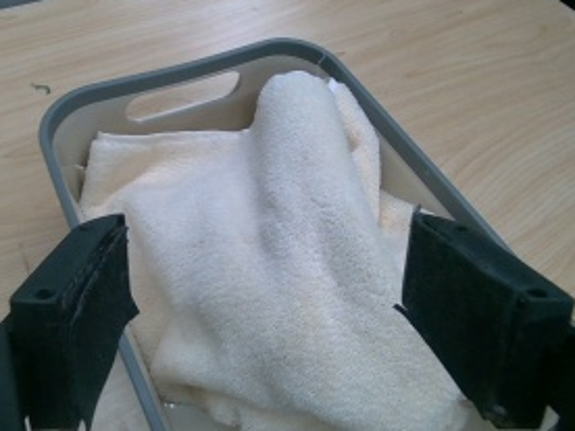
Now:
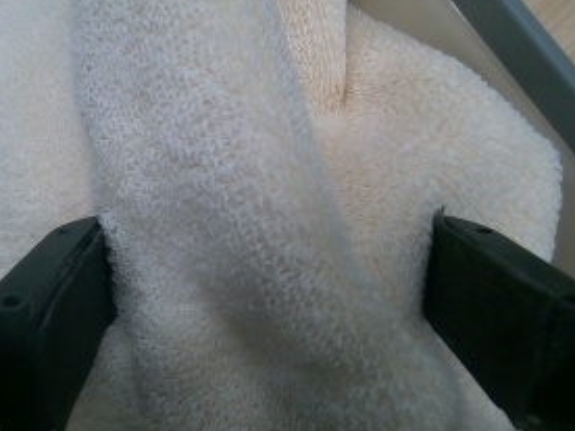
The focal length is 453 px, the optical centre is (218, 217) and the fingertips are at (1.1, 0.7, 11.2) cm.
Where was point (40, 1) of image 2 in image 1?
[228, 166]
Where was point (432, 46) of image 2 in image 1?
[417, 207]
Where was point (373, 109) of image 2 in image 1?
[394, 232]
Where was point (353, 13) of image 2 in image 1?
[383, 192]
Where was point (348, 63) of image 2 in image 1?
[381, 212]
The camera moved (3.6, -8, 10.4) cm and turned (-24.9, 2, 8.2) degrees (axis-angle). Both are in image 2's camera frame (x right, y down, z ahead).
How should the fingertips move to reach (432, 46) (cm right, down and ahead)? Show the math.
Same point in image 1: (417, 207)
Lens distortion: small
Without the rotation = (417, 207) rotated by (24.9, -2, -8.2) degrees = (403, -35)
Shift in y = -35 − 46 = -81 px
Pixels from centre = -35 − 217 = -252 px
Depth = (focal length × move down − pixels from centre × move ahead) / shift = (453 × (-8) − (-252) × 10.4) / (-81) = (-3624 − (-2620.8)) / (-81) = -1003.2 / (-81) = 12.4 cm
Right of the camera = (x − centre x) × depth / focal length = (432 − 218) × 12.4 / 453 = 5.9 cm
Down from the camera = (y − centre y) × depth / focal length = (46 − 217) × 12.4 / 453 = -4.7 cm
Offset = (right, down, depth) − fingertips = (5.9, -4.7, 12.4) − (1.1, 0.7, 11.2) = (4.8, -5.4, 1.2) cm
Between the fingers? no
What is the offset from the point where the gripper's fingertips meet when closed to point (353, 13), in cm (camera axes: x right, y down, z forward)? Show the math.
Same point in image 1: (383, 192)
Lens distortion: small
Without the rotation = (383, 192) rotated by (24.9, -2, -8.2) degrees = (366, -49)
Shift in y = -49 − 13 = -62 px
Pixels from centre = -49 − 217 = -266 px
Depth = (focal length × move down − pixels from centre × move ahead) / shift = (453 × (-8) − (-266) × 10.4) / (-62) = (-3624 − (-2766.4)) / (-62) = -857.6 / (-62) = 13.8 cm
Right of the camera = (x − centre x) × depth / focal length = (353 − 218) × 13.8 / 453 = 4.1 cm
Down from the camera = (y − centre y) × depth / focal length = (13 − 217) × 13.8 / 453 = -6.2 cm
Offset = (right, down, depth) − fingertips = (4.1, -6.2, 13.8) − (1.1, 0.7, 11.2) = (3.0, -6.9, 2.6) cm
Between the fingers? no
